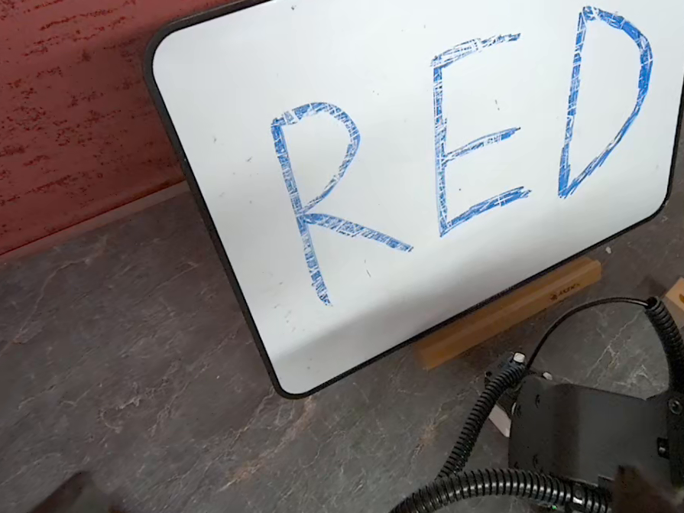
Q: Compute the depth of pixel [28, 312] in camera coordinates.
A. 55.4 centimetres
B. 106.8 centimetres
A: A. 55.4 centimetres
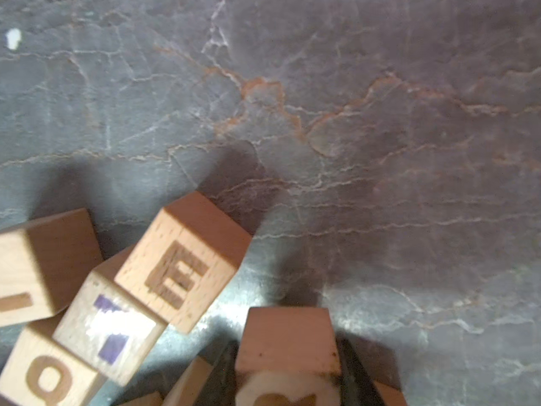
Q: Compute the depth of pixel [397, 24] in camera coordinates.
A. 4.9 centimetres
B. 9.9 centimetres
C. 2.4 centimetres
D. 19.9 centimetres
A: B. 9.9 centimetres
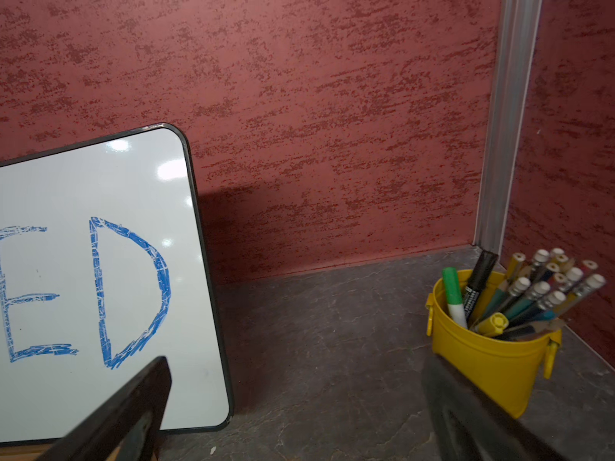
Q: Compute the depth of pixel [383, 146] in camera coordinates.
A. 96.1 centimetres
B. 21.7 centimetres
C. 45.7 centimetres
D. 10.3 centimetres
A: C. 45.7 centimetres
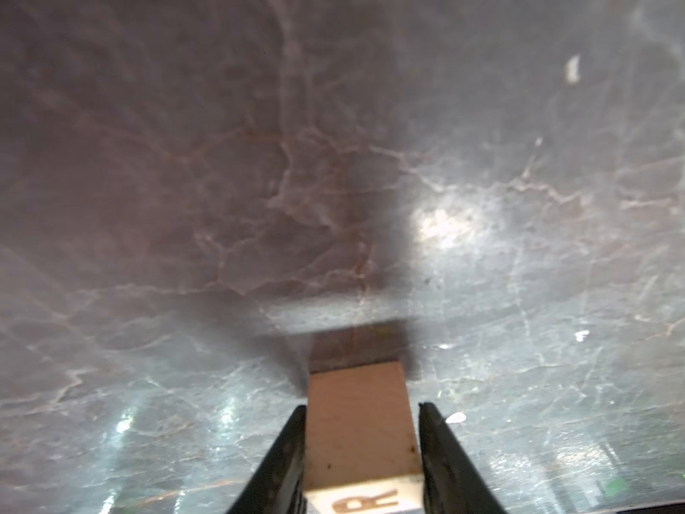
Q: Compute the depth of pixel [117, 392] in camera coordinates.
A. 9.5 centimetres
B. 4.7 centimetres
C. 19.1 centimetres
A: A. 9.5 centimetres
